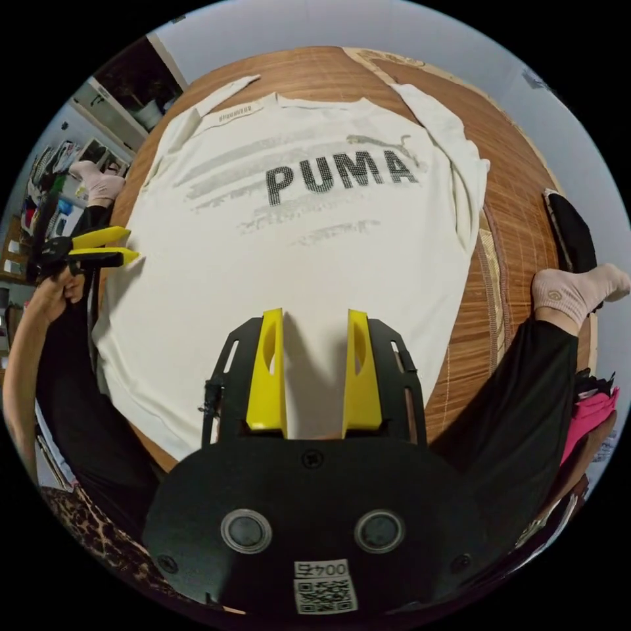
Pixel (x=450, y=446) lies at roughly 18.8 centimetres from the camera.
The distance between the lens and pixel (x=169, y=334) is 22.1 centimetres.
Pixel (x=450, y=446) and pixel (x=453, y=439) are 1.3 centimetres apart.
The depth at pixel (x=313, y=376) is 20.5 centimetres.
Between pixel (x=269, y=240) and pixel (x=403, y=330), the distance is 19.5 centimetres.
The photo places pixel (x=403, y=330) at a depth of 19.9 centimetres.
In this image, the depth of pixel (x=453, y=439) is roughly 18.8 centimetres.
